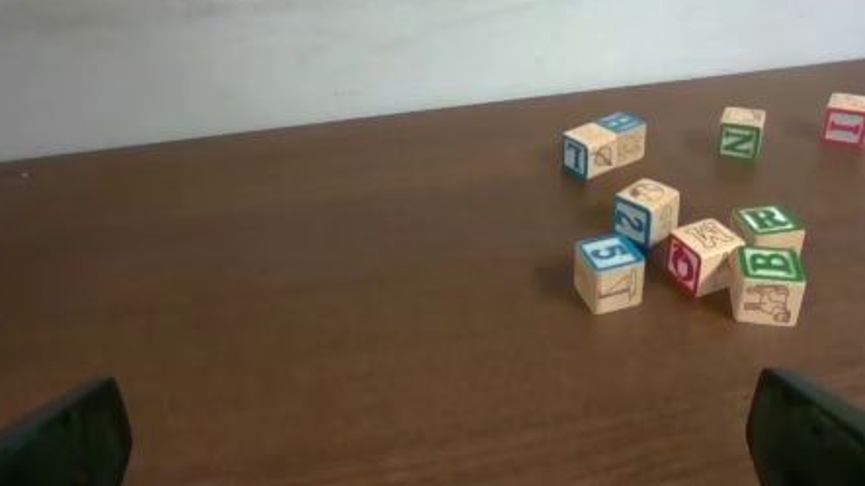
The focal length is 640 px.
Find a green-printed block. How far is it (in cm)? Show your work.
Location: (768, 262)
Opposite edges: (738, 262), (800, 266)
Size in pixels = sqrt((800 - 738)^2 + (266 - 262)^2) = 62 px
Actual size: about 3.2 cm
Depth = focal length * actual size / size in pixels = 640 * 3.2 / 62 = 33.0 cm
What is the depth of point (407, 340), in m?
0.355
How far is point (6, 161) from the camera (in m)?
0.614
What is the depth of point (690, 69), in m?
0.646
